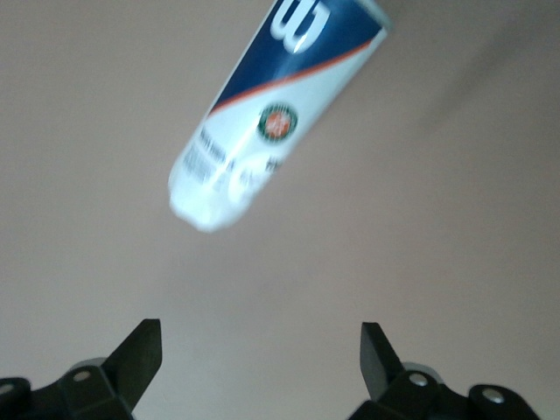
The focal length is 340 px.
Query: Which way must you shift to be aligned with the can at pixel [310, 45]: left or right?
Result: right
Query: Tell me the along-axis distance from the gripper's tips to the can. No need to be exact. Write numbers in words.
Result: six centimetres
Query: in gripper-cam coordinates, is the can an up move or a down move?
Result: up
